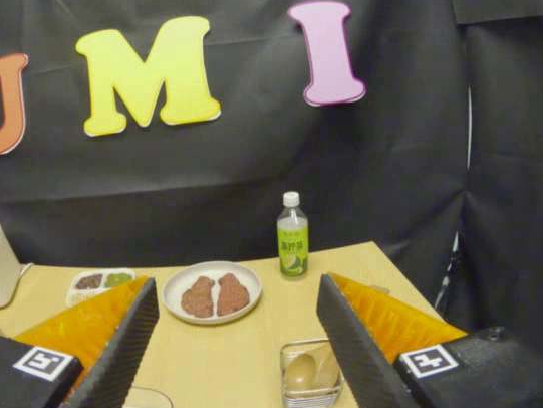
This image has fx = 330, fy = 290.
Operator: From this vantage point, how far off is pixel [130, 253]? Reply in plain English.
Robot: 0.846 meters or so.
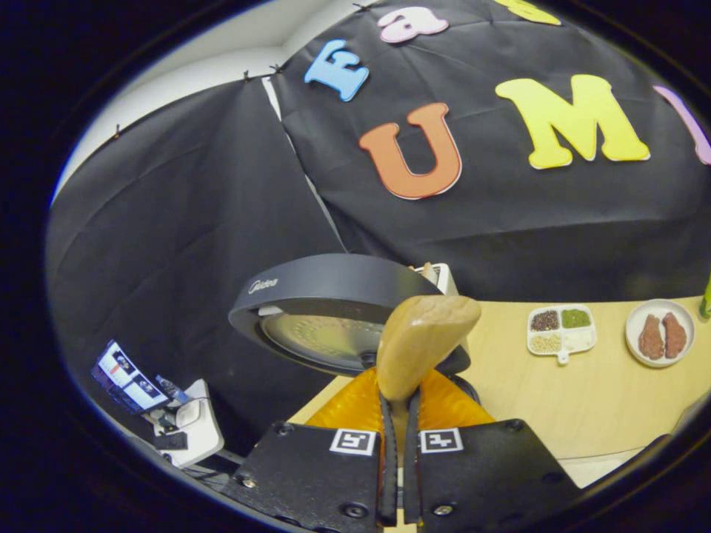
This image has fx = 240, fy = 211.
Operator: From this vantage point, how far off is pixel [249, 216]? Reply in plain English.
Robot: 0.839 meters or so.
